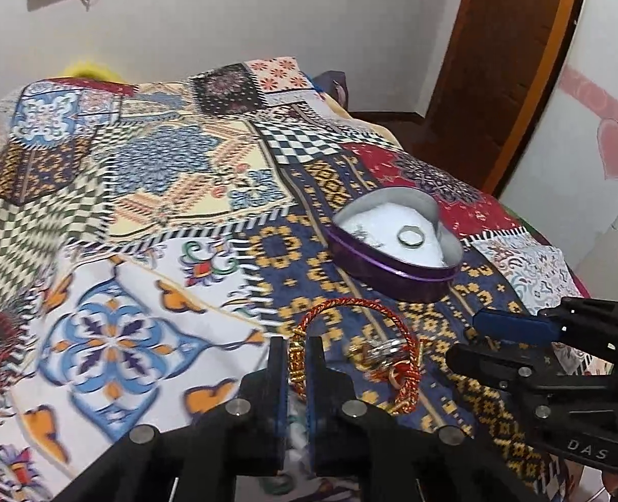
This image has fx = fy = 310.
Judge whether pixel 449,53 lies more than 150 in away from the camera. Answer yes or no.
No.
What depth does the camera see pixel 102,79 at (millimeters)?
Close to 942 mm.
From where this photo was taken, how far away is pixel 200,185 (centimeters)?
That's 27.6 cm.
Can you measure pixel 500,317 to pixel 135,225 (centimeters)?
28.3 cm
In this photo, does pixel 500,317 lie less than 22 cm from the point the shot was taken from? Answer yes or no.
Yes.
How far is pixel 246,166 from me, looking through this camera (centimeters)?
It's roughly 30.4 cm from the lens.
